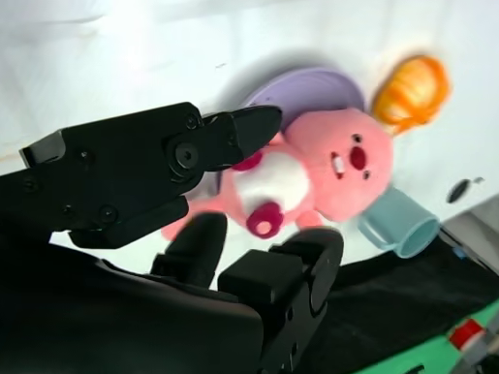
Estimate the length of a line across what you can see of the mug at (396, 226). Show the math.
True size ≈ 8.5 cm
Opposite edges: (379, 247), (417, 202)
Size in the image = √((417 - 379)² + (247 - 202)²) = 59 px
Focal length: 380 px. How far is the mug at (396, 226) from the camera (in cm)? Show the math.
Depth = focal length × true size / size in the image = 380 × 8.5 / 59 = 54.7 cm
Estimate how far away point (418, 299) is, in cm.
97.3
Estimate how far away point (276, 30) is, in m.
0.337
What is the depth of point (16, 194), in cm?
6.6
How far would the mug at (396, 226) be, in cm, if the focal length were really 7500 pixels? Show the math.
Depth = focal length × true size / size in the image = 7500 × 8.5 / 59 = 1080.5 cm
